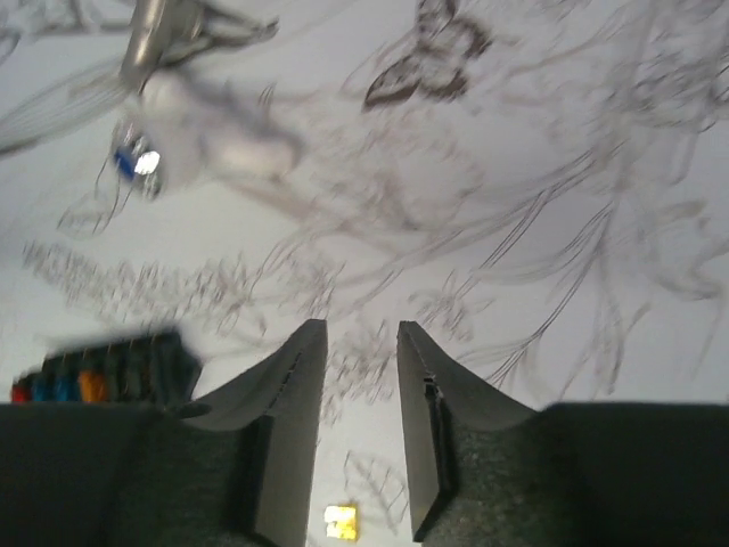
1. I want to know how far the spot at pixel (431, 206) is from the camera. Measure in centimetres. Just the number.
25.4
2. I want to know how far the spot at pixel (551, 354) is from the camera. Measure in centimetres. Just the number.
23.9
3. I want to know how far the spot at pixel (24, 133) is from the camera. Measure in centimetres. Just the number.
30.5
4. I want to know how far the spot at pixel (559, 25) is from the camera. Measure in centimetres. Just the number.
24.7
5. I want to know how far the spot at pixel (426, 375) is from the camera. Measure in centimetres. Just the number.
9.5
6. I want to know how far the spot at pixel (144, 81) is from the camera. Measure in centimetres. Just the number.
26.2
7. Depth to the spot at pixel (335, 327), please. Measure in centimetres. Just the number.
26.0
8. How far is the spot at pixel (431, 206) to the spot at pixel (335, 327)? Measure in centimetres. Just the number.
8.8
